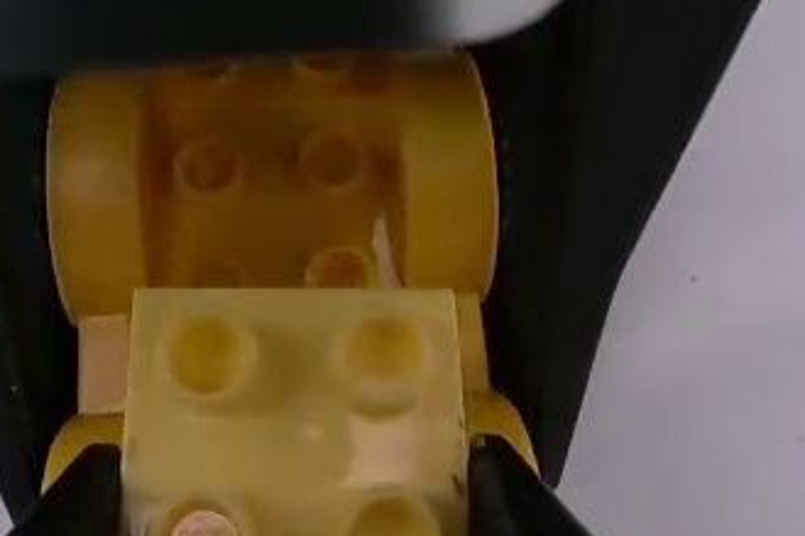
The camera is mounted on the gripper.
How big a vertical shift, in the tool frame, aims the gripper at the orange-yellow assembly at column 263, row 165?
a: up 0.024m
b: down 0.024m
a: up 0.024m
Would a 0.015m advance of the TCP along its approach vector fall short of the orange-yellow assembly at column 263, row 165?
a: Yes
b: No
a: Yes
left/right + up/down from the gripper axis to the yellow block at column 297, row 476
Right 0.000m, up 0.008m
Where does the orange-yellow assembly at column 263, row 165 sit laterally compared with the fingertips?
Left 0.003m
